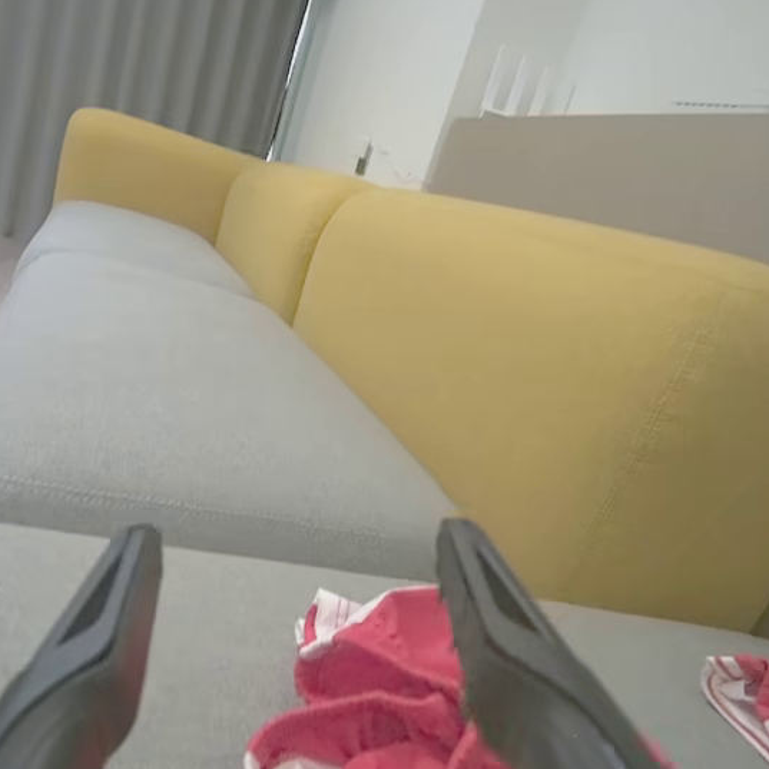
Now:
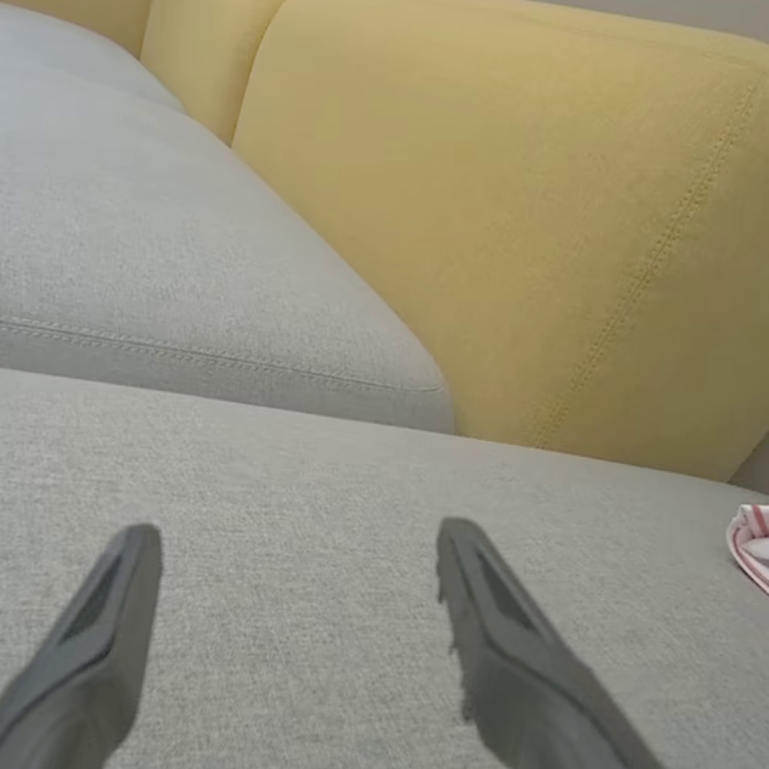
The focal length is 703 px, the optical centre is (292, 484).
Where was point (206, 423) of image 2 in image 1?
[264, 583]
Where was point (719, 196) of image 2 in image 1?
[697, 387]
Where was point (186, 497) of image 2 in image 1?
[247, 644]
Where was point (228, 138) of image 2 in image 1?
[290, 319]
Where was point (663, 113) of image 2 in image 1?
[645, 320]
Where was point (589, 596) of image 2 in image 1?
hidden
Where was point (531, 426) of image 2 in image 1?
[553, 579]
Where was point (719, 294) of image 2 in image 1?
[708, 466]
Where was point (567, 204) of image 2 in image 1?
[572, 391]
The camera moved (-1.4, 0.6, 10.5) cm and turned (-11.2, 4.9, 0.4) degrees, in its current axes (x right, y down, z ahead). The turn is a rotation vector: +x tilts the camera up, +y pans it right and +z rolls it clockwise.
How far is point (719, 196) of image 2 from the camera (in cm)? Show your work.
Match in image 1: (697, 387)
Lens distortion: too large to triangulate
Depth ≈ 52.8 cm
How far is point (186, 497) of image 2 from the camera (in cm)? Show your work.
Match in image 1: (247, 644)
Lens distortion: small
With the camera's turn undone = (247, 644) rotated by (11.2, -4.9, -0.4) degrees = (188, 505)
Parallax in y = 505 − 497 = 8 px, too small to triangulate
Depth ≈ 27.4 cm
